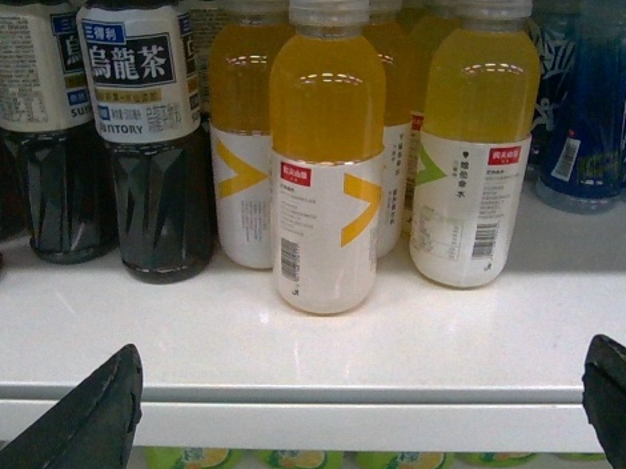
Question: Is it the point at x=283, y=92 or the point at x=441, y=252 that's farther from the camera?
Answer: The point at x=441, y=252.

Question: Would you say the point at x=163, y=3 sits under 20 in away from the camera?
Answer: Yes.

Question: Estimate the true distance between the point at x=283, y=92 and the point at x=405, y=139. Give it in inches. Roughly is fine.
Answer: 4 in.

